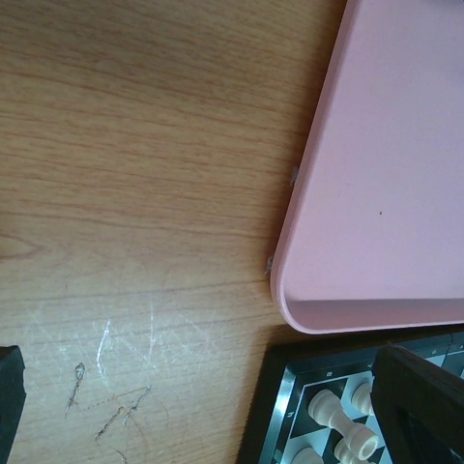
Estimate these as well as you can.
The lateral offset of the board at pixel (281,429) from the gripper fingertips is 0.04 m to the right.
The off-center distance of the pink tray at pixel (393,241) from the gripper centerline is 0.11 m to the right.
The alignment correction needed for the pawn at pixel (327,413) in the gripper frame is 0.06 m to the right and 0.09 m down.
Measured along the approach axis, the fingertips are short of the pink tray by 0.11 m.
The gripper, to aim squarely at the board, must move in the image down.
